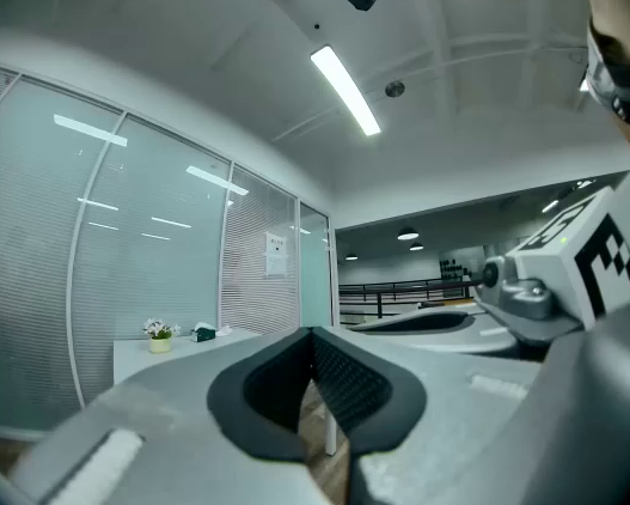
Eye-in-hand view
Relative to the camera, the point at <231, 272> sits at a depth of 59.6 inches.
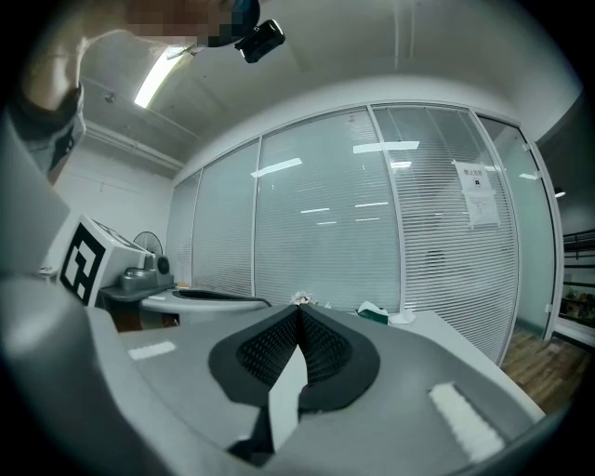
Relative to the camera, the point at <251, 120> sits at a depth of 55.3 inches.
